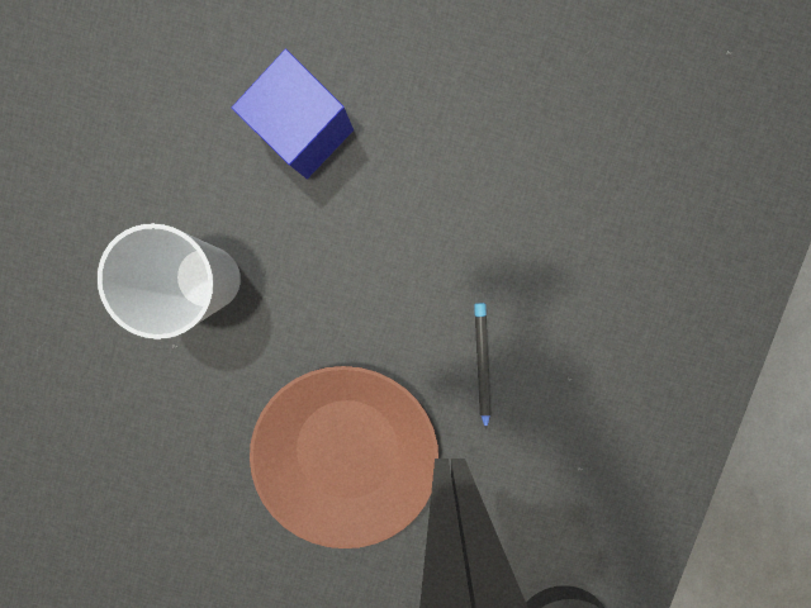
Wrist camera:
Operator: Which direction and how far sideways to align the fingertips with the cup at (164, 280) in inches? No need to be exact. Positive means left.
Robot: 9
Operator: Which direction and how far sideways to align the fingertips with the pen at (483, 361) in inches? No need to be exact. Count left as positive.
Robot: -2
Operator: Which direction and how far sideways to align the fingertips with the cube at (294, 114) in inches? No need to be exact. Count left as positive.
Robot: 4
